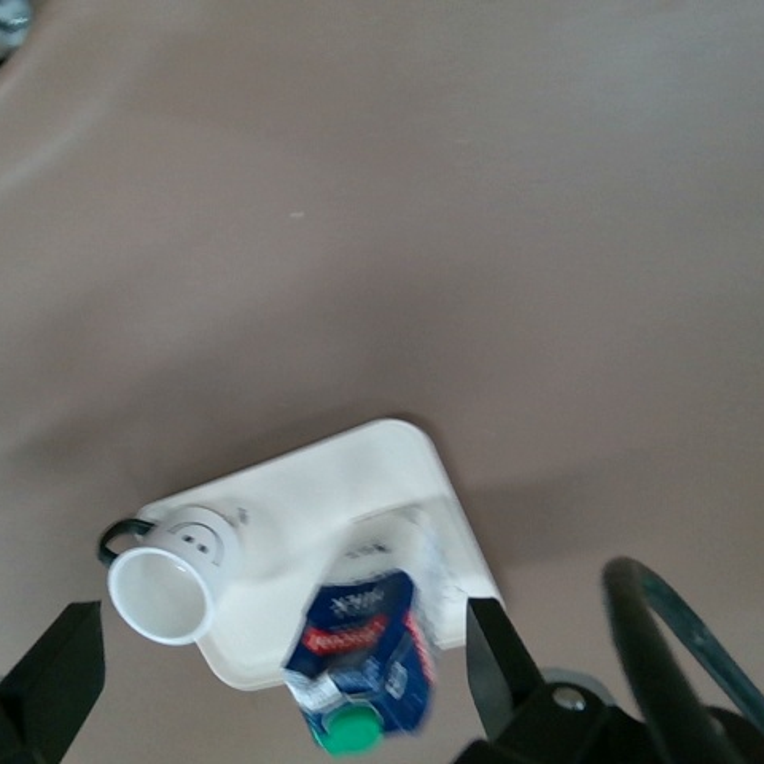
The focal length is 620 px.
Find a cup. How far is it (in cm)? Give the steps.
Position in the image: (167, 581)
Opposite edges: (111, 591), (237, 564)
Span in the image = sqrt((237 - 111)^2 + (591 - 564)^2) = 129 px
True span ≈ 11.1 cm
Distance = focal length * true span / span in the image = 620 * 11.1 / 129 = 53.3 cm
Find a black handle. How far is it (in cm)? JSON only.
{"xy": [124, 526], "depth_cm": 60.4}
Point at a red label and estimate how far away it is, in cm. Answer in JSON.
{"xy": [323, 643], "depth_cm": 36.0}
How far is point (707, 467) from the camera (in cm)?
47.0
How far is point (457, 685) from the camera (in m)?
0.584
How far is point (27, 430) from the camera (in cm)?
62.1
